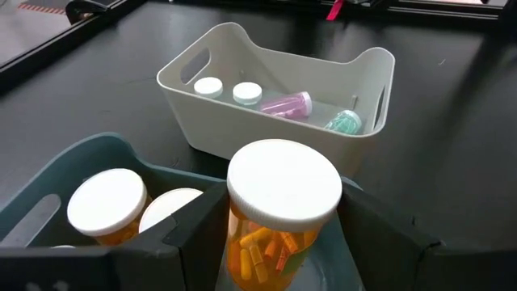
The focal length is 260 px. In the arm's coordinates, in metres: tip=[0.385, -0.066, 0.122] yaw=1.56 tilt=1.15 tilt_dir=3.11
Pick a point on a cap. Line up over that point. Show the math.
Cap: pixel (284, 184)
Spot straight below the gripper: (284, 193)
Offset right in the picture ≈ -0.002 m
Offset up in the picture ≈ -0.006 m, ignoring height (the point only appears above the landing spot because of the viewpoint)
Picture right, in the arm's axes = (cos(yaw), sin(yaw)) = (cos(1.56), sin(1.56)) = (0.011, 1.000)
Picture up, in the arm's axes = (-sin(yaw), cos(yaw)) = (-1.000, 0.011)
Move = offset right × picture right + offset up × picture up = -0.002 × (0.011, 1.000) + (-0.006) × (-1.000, 0.011) = (0.006, -0.002) m
Target = tip + move = (0.385, -0.066) + (0.006, -0.002) = (0.391, -0.068) m
Distance to move = √(0.006² + (-0.002)²) = 0.006 m
Already lined up (within 0.02 m)? 0.006 < 0.02, so yes
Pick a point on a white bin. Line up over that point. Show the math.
White bin: pixel (242, 124)
Spot straight below the gripper: (284, 193)
Offset right in the picture ≈ -0.023 m
Offset up in the picture ≈ 0.099 m
Picture right, in the arm's axes = (cos(yaw), sin(yaw)) = (cos(1.56), sin(1.56)) = (0.011, 1.000)
Picture up, in the arm's axes = (-sin(yaw), cos(yaw)) = (-1.000, 0.011)
Move = offset right × picture right + offset up × picture up = -0.023 × (0.011, 1.000) + 0.099 × (-1.000, 0.011) = (-0.099, -0.022) m
Target = tip + move = (0.385, -0.066) + (-0.099, -0.022) = (0.286, -0.088) m
Distance to move = √((-0.099)² + (-0.022)²) = 0.101 m
Already lined up (within 0.02 m)? 0.101 ≥ 0.02, so no
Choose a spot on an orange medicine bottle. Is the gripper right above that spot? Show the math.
Orange medicine bottle: pixel (275, 235)
Spot straight below the gripper: (284, 193)
Offset right in the picture ≈ -0.006 m
Offset up in the picture ≈ -0.022 m
Picture right, in the arm's axes = (cos(yaw), sin(yaw)) = (cos(1.56), sin(1.56)) = (0.011, 1.000)
Picture up, in the arm's axes = (-sin(yaw), cos(yaw)) = (-1.000, 0.011)
Move = offset right × picture right + offset up × picture up = -0.006 × (0.011, 1.000) + (-0.022) × (-1.000, 0.011) = (0.022, -0.006) m
Target = tip + move = (0.385, -0.066) + (0.022, -0.006) = (0.407, -0.072) m
Distance to move = √(0.022² + (-0.006)²) = 0.023 m
Lined up (within 0.02 m)? 0.023 ≥ 0.02, so no
